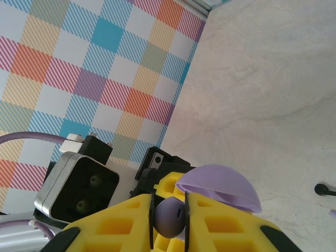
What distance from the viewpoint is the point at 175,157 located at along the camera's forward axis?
19.6cm

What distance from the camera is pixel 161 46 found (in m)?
0.759

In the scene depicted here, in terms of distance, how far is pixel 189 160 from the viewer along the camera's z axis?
0.581 meters

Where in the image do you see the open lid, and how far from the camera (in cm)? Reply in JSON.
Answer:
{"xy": [220, 186], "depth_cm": 10.3}

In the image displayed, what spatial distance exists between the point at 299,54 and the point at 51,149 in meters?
0.716

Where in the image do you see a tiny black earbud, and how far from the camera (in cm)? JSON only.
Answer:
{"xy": [323, 189], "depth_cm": 28.3}

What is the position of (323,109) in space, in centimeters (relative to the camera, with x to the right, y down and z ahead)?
(24.6, -2.7, 31.8)

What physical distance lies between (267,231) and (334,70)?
37.2 centimetres

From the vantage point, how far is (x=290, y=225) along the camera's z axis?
31.0cm

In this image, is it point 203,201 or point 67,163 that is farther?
point 67,163

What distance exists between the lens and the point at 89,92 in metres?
0.686

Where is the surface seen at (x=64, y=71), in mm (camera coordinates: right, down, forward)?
(-317, -173, 645)

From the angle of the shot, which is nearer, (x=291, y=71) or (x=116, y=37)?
(x=291, y=71)

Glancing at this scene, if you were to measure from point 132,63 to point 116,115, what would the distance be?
0.633 ft

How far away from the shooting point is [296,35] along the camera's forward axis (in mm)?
399

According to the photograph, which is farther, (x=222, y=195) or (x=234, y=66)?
(x=234, y=66)

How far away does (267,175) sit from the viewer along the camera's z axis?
36.6cm

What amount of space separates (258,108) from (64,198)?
40.4 centimetres

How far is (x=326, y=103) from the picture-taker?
31.6cm
